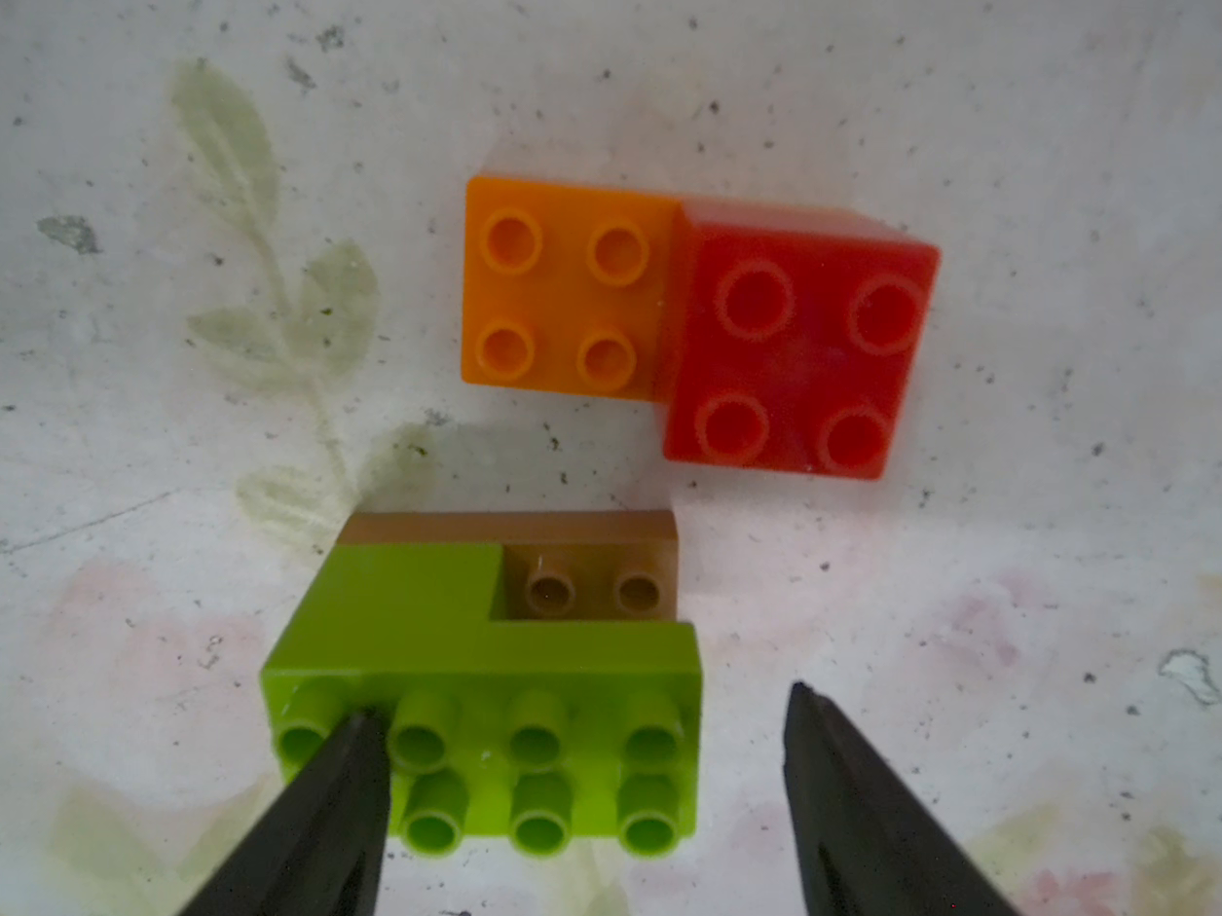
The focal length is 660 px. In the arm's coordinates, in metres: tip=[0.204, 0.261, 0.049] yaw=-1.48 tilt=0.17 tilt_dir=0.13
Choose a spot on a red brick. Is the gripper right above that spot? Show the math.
Red brick: at (800, 340)
Where the gripper would land: (587, 738)
Offset right in the picture ≈ 0.027 m
Offset up in the picture ≈ 0.055 m
Picture right, in the arm's axes = (cos(yaw), sin(yaw)) = (cos(-1.48), sin(-1.48)) = (0.091, -0.996)
Picture up, in the arm's axes = (-sin(yaw), cos(yaw)) = (0.996, 0.091)
Move = offset right × picture right + offset up × picture up = 0.027 × (0.091, -0.996) + 0.055 × (0.996, 0.091) = (0.057, -0.022) m
Goal = tip + move = (0.204, 0.261) + (0.057, -0.022) = (0.261, 0.239) m
Distance to move = √(0.057² + (-0.022)²) = 0.061 m
Lined up (within 0.02 m)? 0.061 ≥ 0.02, so no
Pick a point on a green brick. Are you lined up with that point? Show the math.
Green brick: at (486, 703)
Where the gripper would land: (587, 738)
Offset right in the picture ≈ -0.013 m
Offset up in the picture ≈ 0.007 m
Picture right, in the arm's axes = (cos(yaw), sin(yaw)) = (cos(-1.48), sin(-1.48)) = (0.091, -0.996)
Picture up, in the arm's axes = (-sin(yaw), cos(yaw)) = (0.996, 0.091)
Move = offset right × picture right + offset up × picture up = -0.013 × (0.091, -0.996) + 0.007 × (0.996, 0.091) = (0.006, 0.014) m
Goal = tip + move = (0.204, 0.261) + (0.006, 0.014) = (0.210, 0.275) m
Distance to move = √(0.006² + 0.014²) = 0.015 m
Lined up (within 0.02 m)? 0.015 < 0.02, so yes
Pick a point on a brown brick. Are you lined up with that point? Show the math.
Brown brick: at (593, 588)
Where the gripper would land: (587, 738)
Offset right in the picture ≈ 0.002 m
Offset up in the picture ≈ 0.006 m
Picture right, in the arm's axes = (cos(yaw), sin(yaw)) = (cos(-1.48), sin(-1.48)) = (0.091, -0.996)
Picture up, in the arm's axes = (-sin(yaw), cos(yaw)) = (0.996, 0.091)
Move = offset right × picture right + offset up × picture up = 0.002 × (0.091, -0.996) + 0.006 × (0.996, 0.091) = (0.006, -0.001) m
Goal = tip + move = (0.204, 0.261) + (0.006, -0.001) = (0.210, 0.260) m
Distance to move = √(0.006² + (-0.001)²) = 0.006 m
Lined up (within 0.02 m)? 0.006 < 0.02, so yes
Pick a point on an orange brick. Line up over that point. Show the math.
Orange brick: at (564, 288)
Where the gripper would land: (587, 738)
Offset right in the picture ≈ -0.004 m
Offset up in the picture ≈ 0.058 m
Picture right, in the arm's axes = (cos(yaw), sin(yaw)) = (cos(-1.48), sin(-1.48)) = (0.091, -0.996)
Picture up, in the arm's axes = (-sin(yaw), cos(yaw)) = (0.996, 0.091)
Move = offset right × picture right + offset up × picture up = -0.004 × (0.091, -0.996) + 0.058 × (0.996, 0.091) = (0.057, 0.009) m
Goal = tip + move = (0.204, 0.261) + (0.057, 0.009) = (0.261, 0.270) m
Distance to move = √(0.057² + 0.009²) = 0.058 m
Already lined up (within 0.02 m)? 0.058 ≥ 0.02, so no
